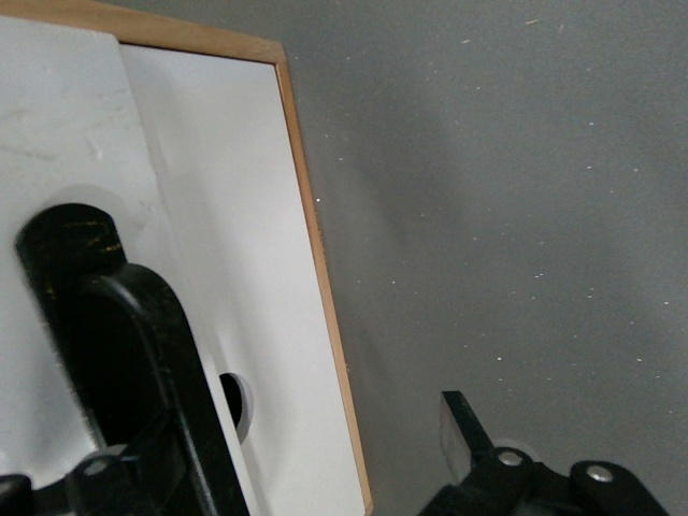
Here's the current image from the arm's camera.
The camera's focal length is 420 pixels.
left or right the handle at x=74, y=269 - left
EE vertical move in image to aim at the handle at x=74, y=269 - up
